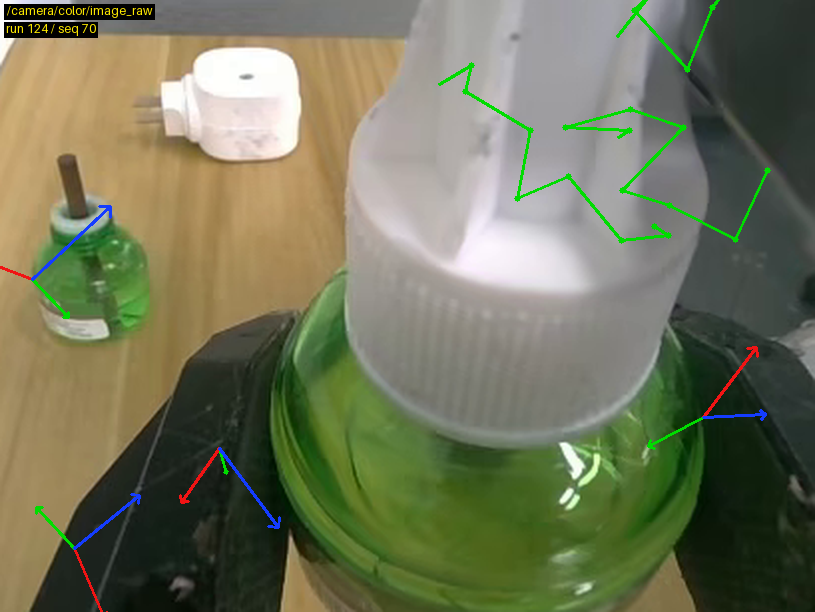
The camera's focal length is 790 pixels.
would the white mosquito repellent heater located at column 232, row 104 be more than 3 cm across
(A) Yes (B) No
(A)
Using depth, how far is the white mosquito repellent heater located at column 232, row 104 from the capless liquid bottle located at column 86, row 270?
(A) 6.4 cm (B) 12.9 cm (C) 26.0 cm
(B)
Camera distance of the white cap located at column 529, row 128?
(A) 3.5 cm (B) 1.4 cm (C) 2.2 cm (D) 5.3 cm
(D)
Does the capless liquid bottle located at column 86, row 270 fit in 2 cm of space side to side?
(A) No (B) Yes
(A)
